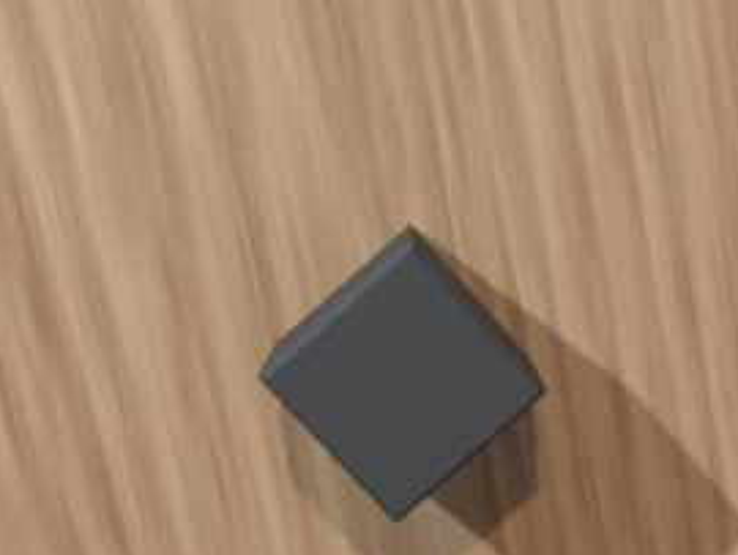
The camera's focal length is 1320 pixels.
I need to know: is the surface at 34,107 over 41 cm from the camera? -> nope
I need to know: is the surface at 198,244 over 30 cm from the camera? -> nope
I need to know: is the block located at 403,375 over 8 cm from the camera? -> yep
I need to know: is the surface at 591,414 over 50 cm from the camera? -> nope
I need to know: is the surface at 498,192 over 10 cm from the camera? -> yep
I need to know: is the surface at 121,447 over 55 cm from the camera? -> nope
